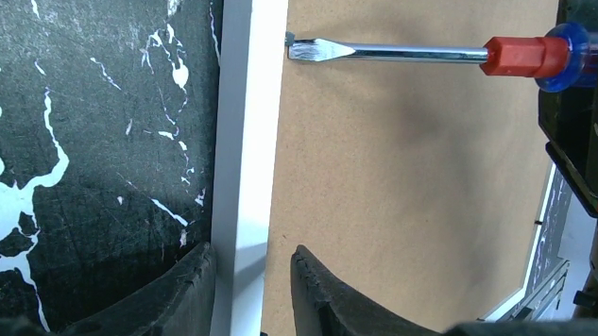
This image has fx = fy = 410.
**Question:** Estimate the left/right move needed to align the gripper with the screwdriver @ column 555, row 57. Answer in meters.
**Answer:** Right 0.11 meters.

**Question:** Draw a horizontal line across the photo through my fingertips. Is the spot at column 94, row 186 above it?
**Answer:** Yes.

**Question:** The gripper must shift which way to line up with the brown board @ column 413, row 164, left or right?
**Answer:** Right.

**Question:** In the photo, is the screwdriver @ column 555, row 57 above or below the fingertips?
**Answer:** Above.

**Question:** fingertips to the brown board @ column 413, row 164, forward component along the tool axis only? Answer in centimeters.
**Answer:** Around 8 centimeters.

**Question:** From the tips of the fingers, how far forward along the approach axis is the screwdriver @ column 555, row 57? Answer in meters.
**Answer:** Around 0.05 meters.

